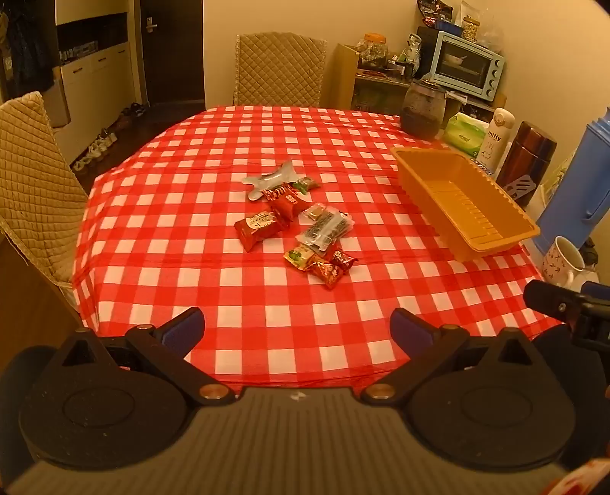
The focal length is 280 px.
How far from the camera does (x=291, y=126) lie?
67.5 centimetres

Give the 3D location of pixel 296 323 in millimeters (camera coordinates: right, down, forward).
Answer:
(0, 92, 309)

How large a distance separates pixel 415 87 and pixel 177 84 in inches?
115.31

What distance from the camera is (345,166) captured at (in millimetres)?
552

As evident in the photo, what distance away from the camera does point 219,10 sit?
1.09 metres

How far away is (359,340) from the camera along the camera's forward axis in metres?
0.30

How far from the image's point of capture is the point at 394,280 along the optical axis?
36.1 centimetres

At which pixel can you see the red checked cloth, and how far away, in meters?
(229, 289), 0.331 meters

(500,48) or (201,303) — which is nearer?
(201,303)

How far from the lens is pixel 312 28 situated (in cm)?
119.9

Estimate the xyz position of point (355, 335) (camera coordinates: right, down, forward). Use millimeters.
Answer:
(65, 107, 303)

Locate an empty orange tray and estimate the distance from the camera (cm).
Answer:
[463,200], 51.9 cm

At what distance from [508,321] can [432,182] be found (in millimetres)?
337

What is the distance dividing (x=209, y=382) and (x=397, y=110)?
5.862ft

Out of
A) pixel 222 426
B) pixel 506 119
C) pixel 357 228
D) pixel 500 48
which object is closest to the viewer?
pixel 222 426

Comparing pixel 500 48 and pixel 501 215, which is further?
pixel 500 48

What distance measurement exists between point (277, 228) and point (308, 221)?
58mm

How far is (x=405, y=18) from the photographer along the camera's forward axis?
113.5 cm

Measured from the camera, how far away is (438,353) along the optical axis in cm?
7.4
